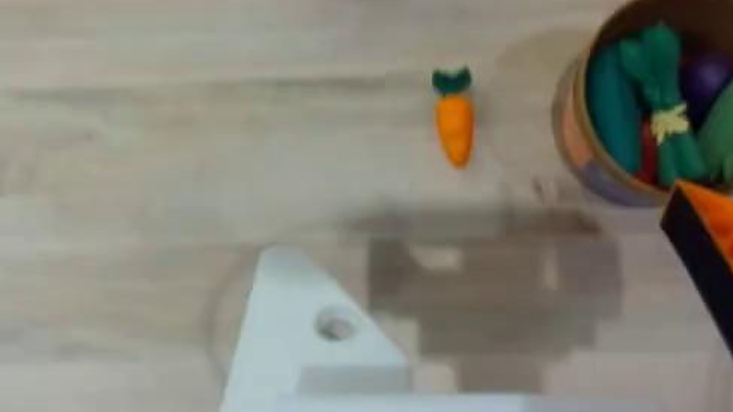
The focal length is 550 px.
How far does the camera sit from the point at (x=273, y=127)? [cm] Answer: 47.1 centimeters
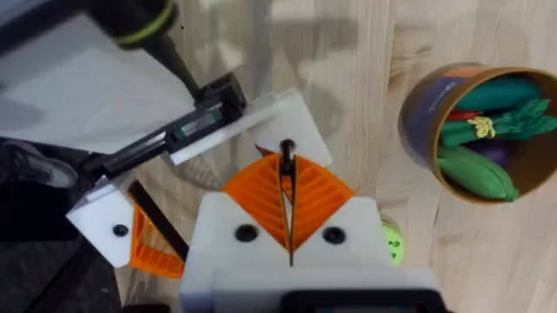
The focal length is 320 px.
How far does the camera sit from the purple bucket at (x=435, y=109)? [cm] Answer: 30.9 centimeters
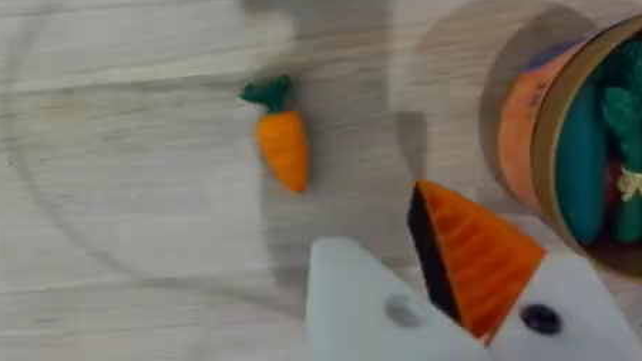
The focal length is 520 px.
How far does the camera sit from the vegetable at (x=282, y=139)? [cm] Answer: 32.4 centimeters
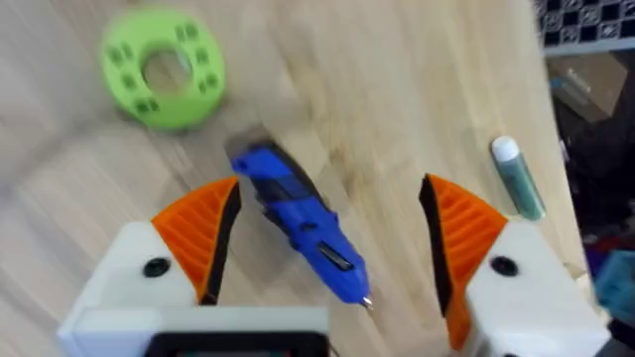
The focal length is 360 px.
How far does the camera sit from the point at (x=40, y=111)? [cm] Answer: 27.4 centimeters
